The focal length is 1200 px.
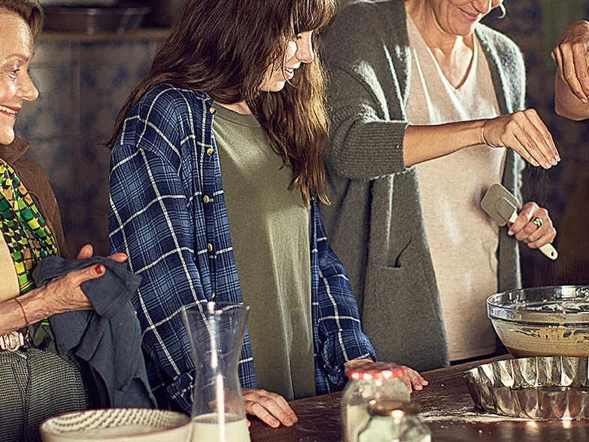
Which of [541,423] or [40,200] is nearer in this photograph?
[541,423]

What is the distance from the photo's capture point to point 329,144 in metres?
2.87

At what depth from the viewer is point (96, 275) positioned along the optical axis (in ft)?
7.37

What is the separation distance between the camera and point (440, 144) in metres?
2.74

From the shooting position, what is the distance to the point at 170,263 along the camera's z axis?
2.31 metres

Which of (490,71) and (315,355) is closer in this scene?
(315,355)

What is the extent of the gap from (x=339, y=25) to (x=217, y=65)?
2.01ft

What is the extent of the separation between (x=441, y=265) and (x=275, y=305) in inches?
26.2

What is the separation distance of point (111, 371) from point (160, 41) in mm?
2866

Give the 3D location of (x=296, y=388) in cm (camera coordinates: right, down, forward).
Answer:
(1, 36, 260)

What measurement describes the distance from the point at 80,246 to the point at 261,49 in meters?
2.74

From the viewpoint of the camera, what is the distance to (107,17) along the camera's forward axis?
462 centimetres

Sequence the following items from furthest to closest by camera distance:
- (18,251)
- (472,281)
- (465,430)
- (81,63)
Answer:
(81,63) → (472,281) → (18,251) → (465,430)

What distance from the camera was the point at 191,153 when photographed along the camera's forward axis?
240 centimetres

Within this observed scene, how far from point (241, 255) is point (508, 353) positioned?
69 cm

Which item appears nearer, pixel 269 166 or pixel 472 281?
pixel 269 166

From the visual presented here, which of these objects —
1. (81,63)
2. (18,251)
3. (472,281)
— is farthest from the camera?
(81,63)

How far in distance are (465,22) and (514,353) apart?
37.3 inches

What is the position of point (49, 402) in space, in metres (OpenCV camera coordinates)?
(-0.48, 0.35, 2.41)

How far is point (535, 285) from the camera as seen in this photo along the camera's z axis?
16.3 feet

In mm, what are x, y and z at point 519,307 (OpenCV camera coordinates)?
(481, 186, 2551)

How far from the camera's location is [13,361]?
7.85ft

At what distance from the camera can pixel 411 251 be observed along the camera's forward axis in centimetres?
292
